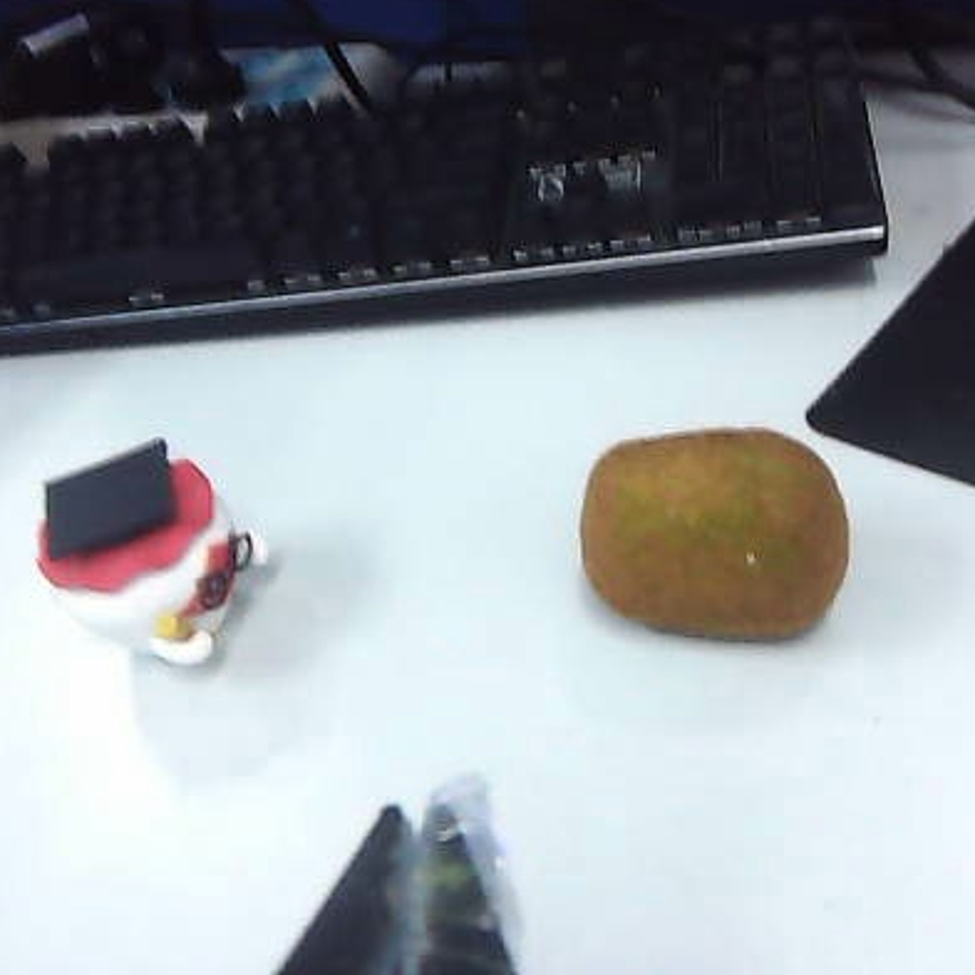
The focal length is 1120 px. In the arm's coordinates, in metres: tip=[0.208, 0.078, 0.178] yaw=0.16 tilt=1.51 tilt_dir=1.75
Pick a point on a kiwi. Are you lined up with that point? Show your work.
Kiwi: pixel (713, 532)
Going straight down, the gripper lands: below the picture
Gap right in the picture: about 0.031 m
Gap up in the picture: about 0.153 m
Picture right, in the arm's axes = (cos(yaw), sin(yaw)) = (cos(0.16), sin(0.16)) = (0.987, 0.159)
Picture up, in the arm's axes = (-sin(yaw), cos(yaw)) = (-0.159, 0.987)
Move = gap right * picture right + gap up * picture up = 0.031 * (0.987, 0.159) + 0.153 * (-0.159, 0.987) = (0.006, 0.156) m
Target = tip + move = (0.208, 0.078) + (0.006, 0.156) = (0.214, 0.234) m
Length of the move = sqrt(0.006^2 + 0.156^2) = 0.156 m
Lined up (within 0.02 m)? 0.156 >= 0.02, so no
